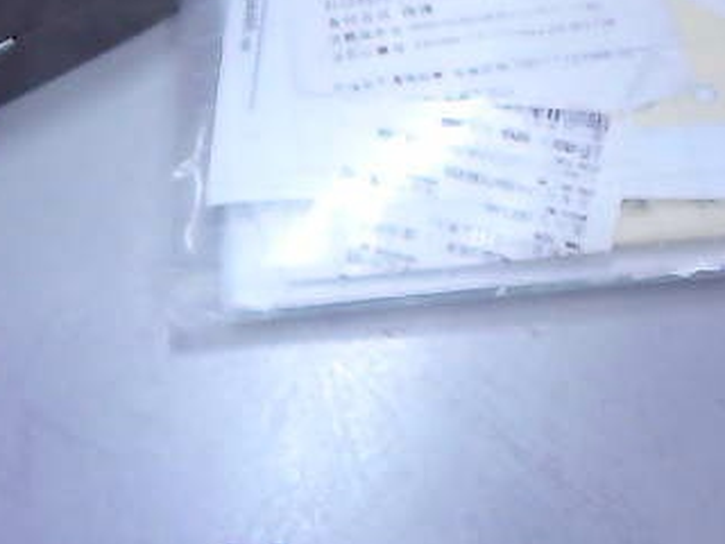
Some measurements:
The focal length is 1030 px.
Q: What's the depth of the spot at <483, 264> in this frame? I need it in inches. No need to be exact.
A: 8 in
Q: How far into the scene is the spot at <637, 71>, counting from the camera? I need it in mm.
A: 214 mm
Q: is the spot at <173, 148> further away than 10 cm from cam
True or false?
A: true
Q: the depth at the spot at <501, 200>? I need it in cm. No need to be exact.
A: 20 cm
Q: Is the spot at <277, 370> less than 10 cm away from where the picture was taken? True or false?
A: false
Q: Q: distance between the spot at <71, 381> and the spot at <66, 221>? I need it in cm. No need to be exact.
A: 4 cm
